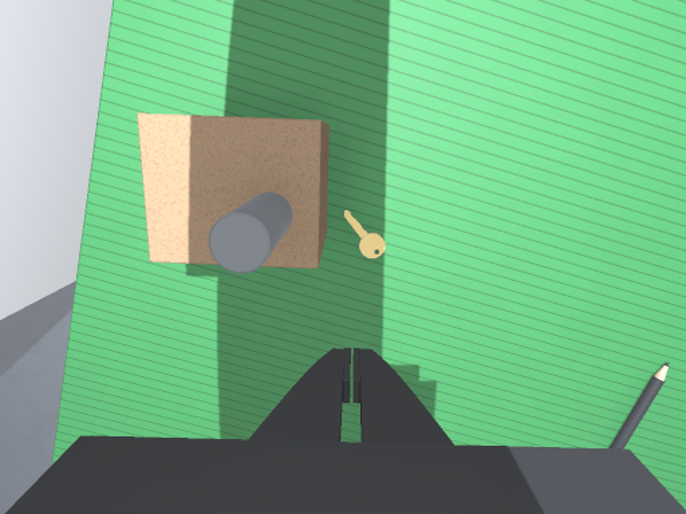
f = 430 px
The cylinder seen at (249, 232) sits 16 centimeters from the camera.
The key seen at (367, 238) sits 32 centimeters from the camera.
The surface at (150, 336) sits 35 centimeters from the camera.
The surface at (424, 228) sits 32 centimeters from the camera.
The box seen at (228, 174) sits 22 centimeters from the camera.
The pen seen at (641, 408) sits 35 centimeters from the camera.
